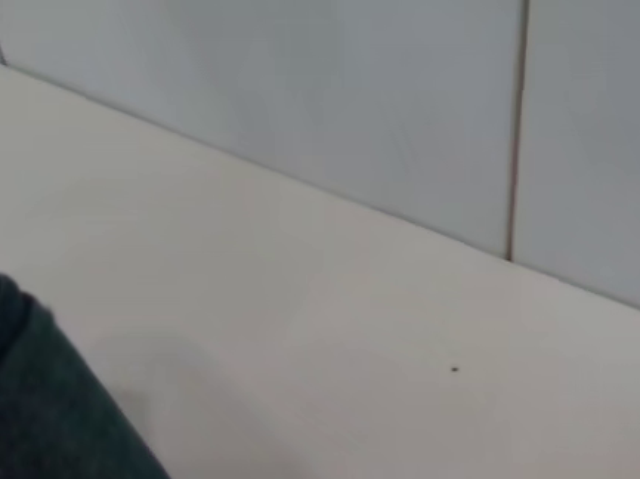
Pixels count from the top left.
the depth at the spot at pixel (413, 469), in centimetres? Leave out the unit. 29.0
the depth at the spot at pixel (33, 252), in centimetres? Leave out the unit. 40.6
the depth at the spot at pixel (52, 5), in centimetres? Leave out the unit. 46.6
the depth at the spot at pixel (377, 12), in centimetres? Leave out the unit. 34.5
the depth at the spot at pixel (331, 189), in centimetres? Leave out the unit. 42.2
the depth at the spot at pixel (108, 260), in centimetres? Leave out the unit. 39.7
